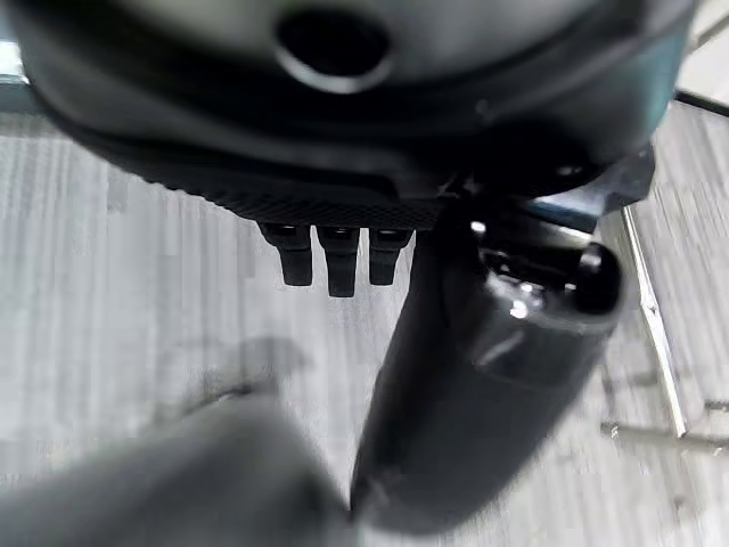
Does the camera see the spot at pixel (425, 473) at a greater distance than the spot at pixel (13, 482)? (yes/no)
no
Does the camera see the spot at pixel (493, 72) at a greater distance than the spot at pixel (253, 320)? (yes/no)
no
Does the camera see the spot at pixel (280, 357) at a greater distance than the spot at pixel (482, 84)? (yes/no)
yes
Estimate how far from the lens the spot at pixel (113, 339) is. (in cm) Answer in a sentence.
From the lens, the spot at pixel (113, 339) is about 52.0 cm away.
What's the 3D distance the spot at pixel (253, 320) to the spot at pixel (113, 339), in cm? Answer in a sentence.
The actual distance between the spot at pixel (253, 320) and the spot at pixel (113, 339) is close to 19.8 cm.
